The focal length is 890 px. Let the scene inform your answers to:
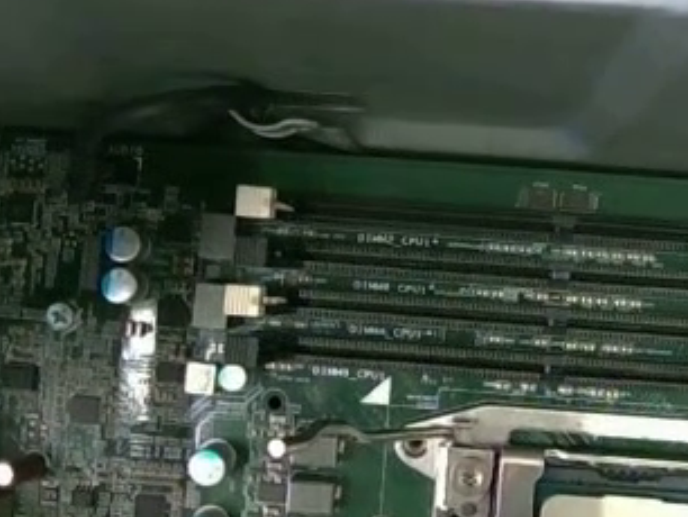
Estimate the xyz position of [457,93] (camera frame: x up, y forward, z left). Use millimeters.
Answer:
(28, 147, -19)

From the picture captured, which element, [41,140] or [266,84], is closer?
[266,84]

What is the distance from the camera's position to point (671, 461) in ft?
0.607

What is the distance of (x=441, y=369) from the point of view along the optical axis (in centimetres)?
19.6

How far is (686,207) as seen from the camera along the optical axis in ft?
0.617

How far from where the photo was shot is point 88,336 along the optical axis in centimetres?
20.8

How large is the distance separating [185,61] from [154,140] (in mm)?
64

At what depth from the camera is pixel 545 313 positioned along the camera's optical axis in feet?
0.631

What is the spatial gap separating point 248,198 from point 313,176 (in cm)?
2.2

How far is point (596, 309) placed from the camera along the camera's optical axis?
7.50 inches

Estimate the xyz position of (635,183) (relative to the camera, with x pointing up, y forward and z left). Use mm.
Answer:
(17, 190, -64)

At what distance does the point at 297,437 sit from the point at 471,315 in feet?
0.150

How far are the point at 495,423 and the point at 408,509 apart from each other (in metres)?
0.027

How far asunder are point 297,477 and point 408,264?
5.2cm

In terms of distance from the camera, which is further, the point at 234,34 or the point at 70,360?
the point at 70,360

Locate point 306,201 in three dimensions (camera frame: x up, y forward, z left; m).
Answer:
(0.013, 0.200, 0.008)

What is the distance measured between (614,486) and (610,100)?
9.0 centimetres

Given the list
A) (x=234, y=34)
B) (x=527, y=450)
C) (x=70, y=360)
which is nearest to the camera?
(x=234, y=34)

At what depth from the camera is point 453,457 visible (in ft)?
0.624

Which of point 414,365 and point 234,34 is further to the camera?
point 414,365

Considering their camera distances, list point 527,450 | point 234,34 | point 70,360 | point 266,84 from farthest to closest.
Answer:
point 70,360
point 527,450
point 266,84
point 234,34

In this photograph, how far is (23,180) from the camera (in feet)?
0.693

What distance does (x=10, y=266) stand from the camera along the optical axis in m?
0.211
